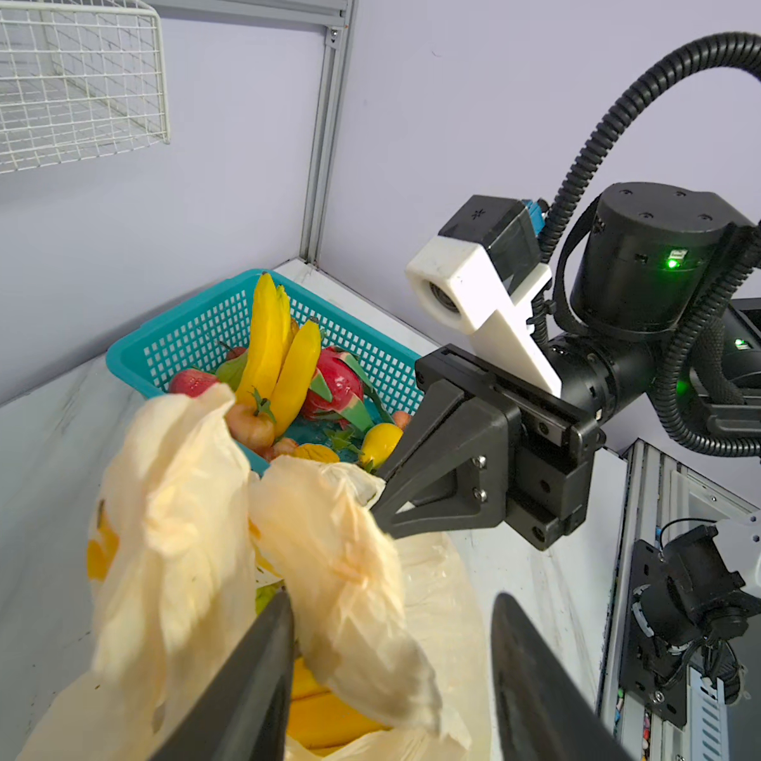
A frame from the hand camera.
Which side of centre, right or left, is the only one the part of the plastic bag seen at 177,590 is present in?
left

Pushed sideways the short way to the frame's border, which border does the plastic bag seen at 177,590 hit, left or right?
left

